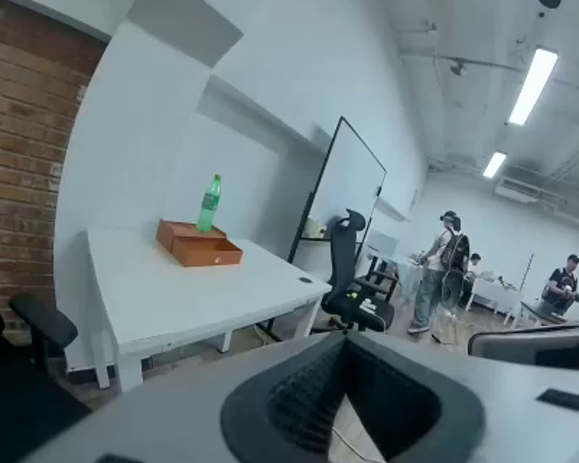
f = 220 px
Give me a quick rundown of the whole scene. A white table against a pale wall holds a brown-orange box and a green bottle, with a brick wall off to the left. Black office chairs and a whiteboard on a stand are nearby. A few people are at the far right of the room, under long ceiling lights.
For this photo, is point <363, 260> or the box located at <199, 244> closer to the camera? The box located at <199, 244>.
Depth order question: does point <363, 323> come after point <292, 166> going away from the camera? No.
Looking at this photo, is point <353, 315> or the green bottle located at <211, 204> farther from where the picture was taken? Point <353, 315>.
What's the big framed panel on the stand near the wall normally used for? Writing and drawing with markers
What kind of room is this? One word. Office
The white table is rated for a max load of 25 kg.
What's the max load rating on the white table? 25 kg
